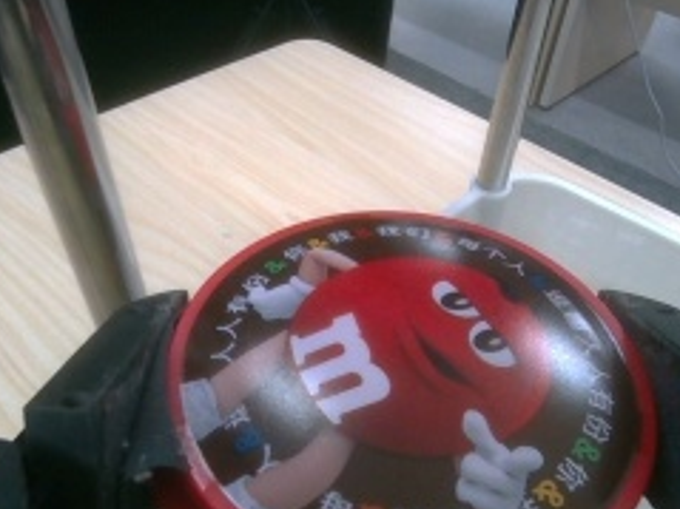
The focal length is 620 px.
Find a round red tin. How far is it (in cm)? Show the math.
Position in the image: (402, 408)
Endpoints: (174, 419), (652, 419)
Size in pixels = 652 − 174 = 478 px
Real size ≈ 6.1 cm
Distance from the camera = focal length × real size / size in pixels = 620 × 6.1 / 478 = 7.9 cm
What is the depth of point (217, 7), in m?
1.107
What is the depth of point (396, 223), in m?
0.100
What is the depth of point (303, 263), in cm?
9.2
